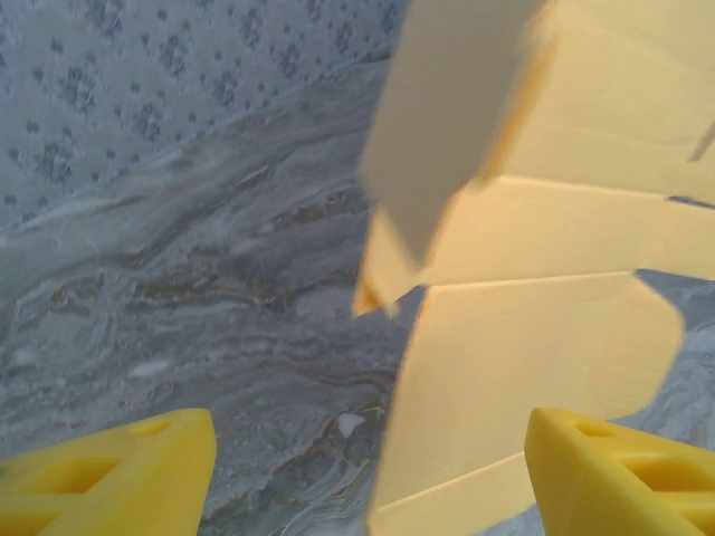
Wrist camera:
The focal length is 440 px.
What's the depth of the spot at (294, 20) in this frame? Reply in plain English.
It's about 62.3 centimeters away.

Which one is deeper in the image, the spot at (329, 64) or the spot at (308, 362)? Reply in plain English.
The spot at (329, 64), by depth.

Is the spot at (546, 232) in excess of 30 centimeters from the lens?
Nope

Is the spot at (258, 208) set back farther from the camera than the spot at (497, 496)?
Yep

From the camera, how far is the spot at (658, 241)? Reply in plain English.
That's 20.3 centimeters.

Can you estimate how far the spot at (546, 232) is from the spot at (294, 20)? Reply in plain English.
Estimated: 60.3 centimeters.

